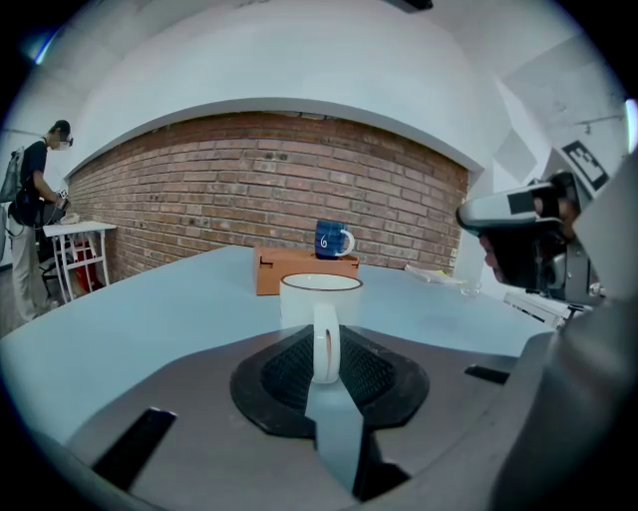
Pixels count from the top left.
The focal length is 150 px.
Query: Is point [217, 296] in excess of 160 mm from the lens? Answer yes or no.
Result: yes
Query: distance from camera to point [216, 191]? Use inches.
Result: 24.4 in
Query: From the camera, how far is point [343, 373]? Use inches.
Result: 3.5 in
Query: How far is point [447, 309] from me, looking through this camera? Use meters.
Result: 0.306 m
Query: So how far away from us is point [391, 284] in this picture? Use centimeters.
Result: 45.9 cm
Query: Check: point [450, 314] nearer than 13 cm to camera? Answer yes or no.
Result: no
